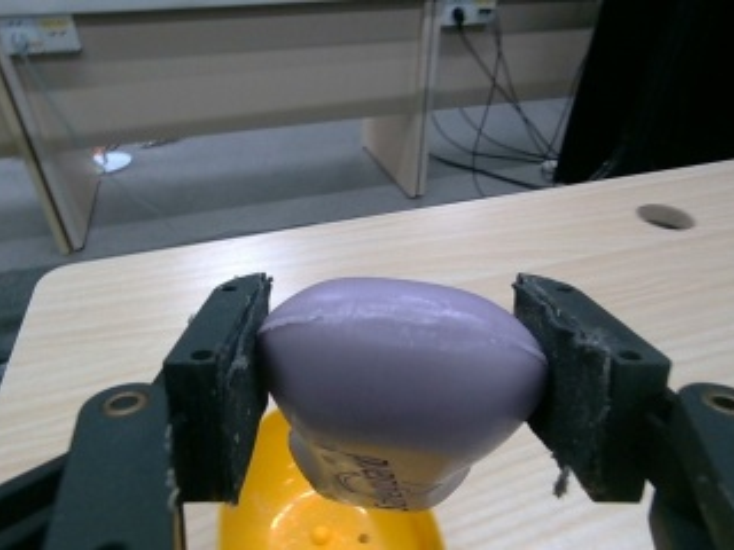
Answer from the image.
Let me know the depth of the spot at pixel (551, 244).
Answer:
17.6 in.
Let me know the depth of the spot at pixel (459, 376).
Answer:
3.0 in.
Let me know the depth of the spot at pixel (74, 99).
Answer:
52.0 in.
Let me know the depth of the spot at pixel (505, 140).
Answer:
86.4 in.
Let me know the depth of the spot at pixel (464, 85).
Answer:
68.4 in.
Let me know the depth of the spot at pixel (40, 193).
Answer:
56.0 in.
